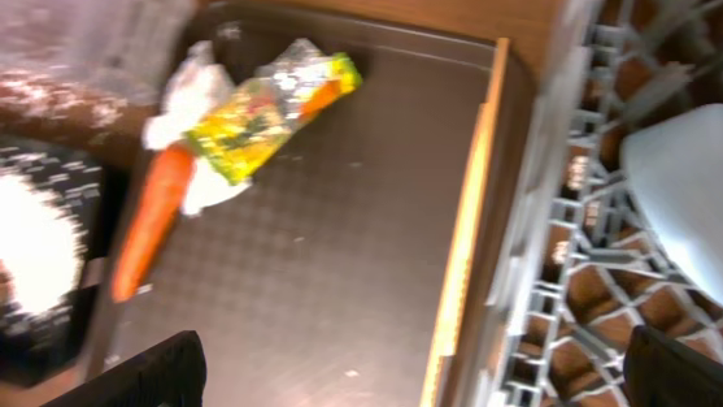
the brown tray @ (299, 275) distance from fingertips: 10 in
the orange carrot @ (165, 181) sideways distance from gripper: 8 in left
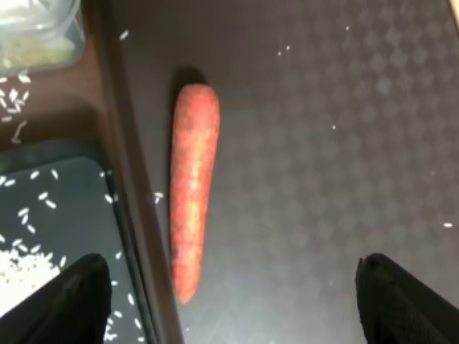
the carrot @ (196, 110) distance from fingertips: 7 in
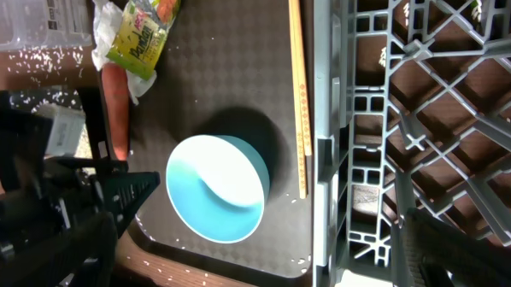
the light-blue cup distance from fingertips: 9 in
